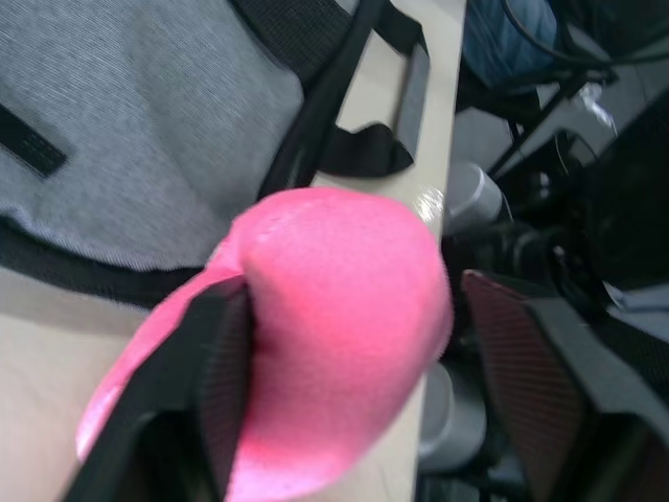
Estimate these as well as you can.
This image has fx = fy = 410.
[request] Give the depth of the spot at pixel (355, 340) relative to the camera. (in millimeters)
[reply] 82 mm
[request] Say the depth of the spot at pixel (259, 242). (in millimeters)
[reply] 86 mm
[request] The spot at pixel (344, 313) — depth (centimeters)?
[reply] 8.2 cm
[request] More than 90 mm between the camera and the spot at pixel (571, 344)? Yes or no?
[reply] no
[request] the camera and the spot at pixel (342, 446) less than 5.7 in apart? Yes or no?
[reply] yes
